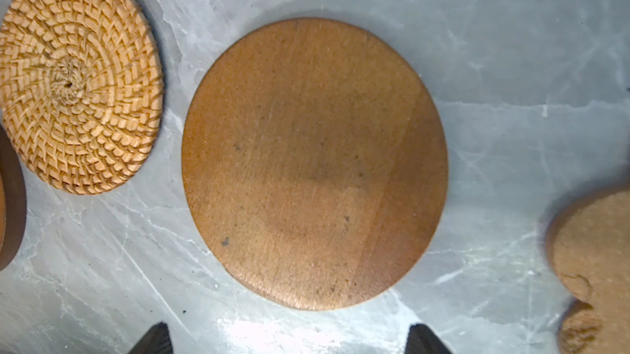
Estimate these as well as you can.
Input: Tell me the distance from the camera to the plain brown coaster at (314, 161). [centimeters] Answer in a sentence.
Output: The depth at the plain brown coaster at (314, 161) is 13.3 centimetres.
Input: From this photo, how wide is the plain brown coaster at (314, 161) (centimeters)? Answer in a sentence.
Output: The plain brown coaster at (314, 161) measures 11.0 centimetres across.
